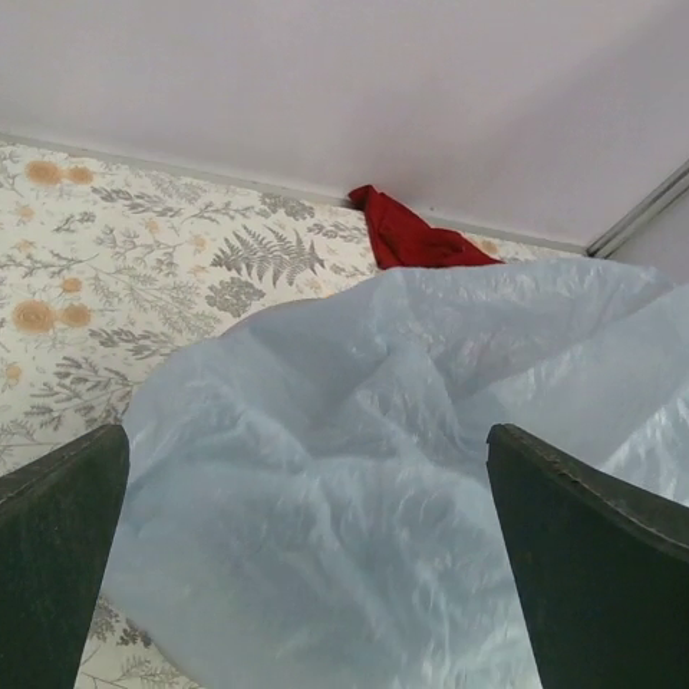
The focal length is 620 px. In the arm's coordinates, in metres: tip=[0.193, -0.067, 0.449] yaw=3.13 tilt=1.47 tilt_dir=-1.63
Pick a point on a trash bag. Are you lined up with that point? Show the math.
Trash bag: pixel (306, 573)
Going straight down, the gripper lands at: (227, 521)
Error right in the image: about 0.025 m
Error up in the image: about -0.017 m
Image right, in the arm's axes = (cos(yaw), sin(yaw)) = (cos(3.13), sin(3.13)) = (-1.000, 0.012)
Image up, in the arm's axes = (-sin(yaw), cos(yaw)) = (-0.012, -1.000)
Move = error right * image right + error up * image up = 0.025 * (-1.000, 0.012) + (-0.017) * (-0.012, -1.000) = (-0.025, 0.017) m
New position = tip + move = (0.193, -0.067) + (-0.025, 0.017) = (0.168, -0.050) m
Distance to move = sqrt((-0.025)^2 + 0.017^2) = 0.030 m
Lined up (within 0.02 m)? 0.030 >= 0.02, so no
